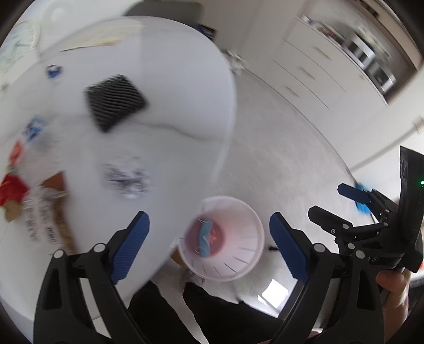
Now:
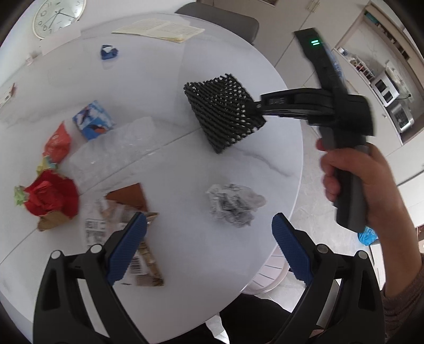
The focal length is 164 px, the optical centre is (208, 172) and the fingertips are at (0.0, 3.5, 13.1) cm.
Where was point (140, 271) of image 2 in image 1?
[55, 240]
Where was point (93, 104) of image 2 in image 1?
[36, 118]
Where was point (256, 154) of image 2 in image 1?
[166, 126]
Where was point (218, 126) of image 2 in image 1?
[106, 111]
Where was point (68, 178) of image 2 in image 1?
[19, 177]
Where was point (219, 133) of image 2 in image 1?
[107, 117]
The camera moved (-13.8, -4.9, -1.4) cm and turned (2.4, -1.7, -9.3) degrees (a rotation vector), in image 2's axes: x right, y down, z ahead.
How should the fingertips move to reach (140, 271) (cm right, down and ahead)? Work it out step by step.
Same point in image 1: (55, 240)
Lens distortion: too large to triangulate
Depth by eye ≈ 14.6 cm
Right of the camera ≈ -7.6 cm
Down from the camera ≈ 11.0 cm
From the fingertips = (right, down, depth) − fingertips = (-7.6, 11.0, 14.6) − (0.0, 3.5, 13.1) = (-7.6, 7.5, 1.5) cm
Between the fingers? no
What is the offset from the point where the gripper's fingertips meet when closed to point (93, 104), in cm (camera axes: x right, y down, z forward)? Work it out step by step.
Same point in image 1: (36, 118)
Lens distortion: too large to triangulate
Depth by eye ≈ 19.3 cm
Right of the camera ≈ -18.0 cm
Down from the camera ≈ -10.7 cm
From the fingertips = (right, down, depth) − fingertips = (-18.0, -10.7, 19.3) − (0.0, 3.5, 13.1) = (-18.0, -14.2, 6.2) cm
Between the fingers? no
